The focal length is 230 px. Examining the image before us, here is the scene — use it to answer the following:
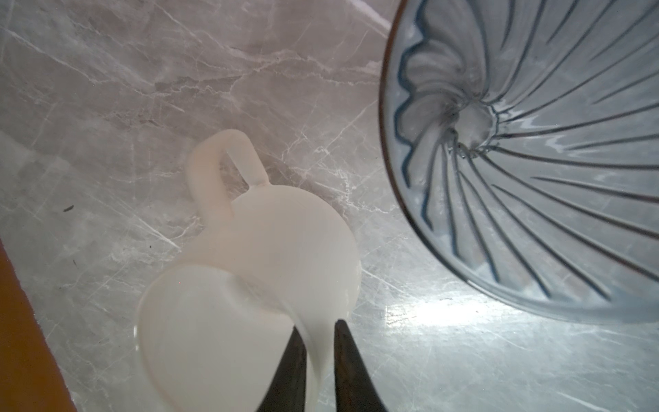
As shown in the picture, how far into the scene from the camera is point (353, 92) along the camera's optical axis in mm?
139

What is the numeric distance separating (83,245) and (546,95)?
347mm

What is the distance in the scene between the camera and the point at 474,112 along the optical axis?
5.11 inches

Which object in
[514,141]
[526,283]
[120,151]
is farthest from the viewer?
[120,151]

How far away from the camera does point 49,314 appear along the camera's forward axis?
0.738ft

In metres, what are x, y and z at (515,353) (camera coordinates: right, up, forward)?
(0.128, -0.093, 0.152)

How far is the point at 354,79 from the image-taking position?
0.14 metres

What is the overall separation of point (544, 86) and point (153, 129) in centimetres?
24.5

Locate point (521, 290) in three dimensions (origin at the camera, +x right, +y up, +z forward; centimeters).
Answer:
(5.7, -2.4, 6.6)

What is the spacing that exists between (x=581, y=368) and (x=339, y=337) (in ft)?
0.59

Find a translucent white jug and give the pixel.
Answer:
(250, 267)

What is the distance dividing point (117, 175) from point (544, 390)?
338 mm

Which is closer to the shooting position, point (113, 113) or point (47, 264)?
point (113, 113)

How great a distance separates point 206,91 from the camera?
0.15 meters

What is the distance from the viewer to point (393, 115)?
0.202ft

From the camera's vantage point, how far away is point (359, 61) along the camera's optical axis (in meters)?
0.14

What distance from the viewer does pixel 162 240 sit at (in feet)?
0.60

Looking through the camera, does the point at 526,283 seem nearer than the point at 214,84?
Yes
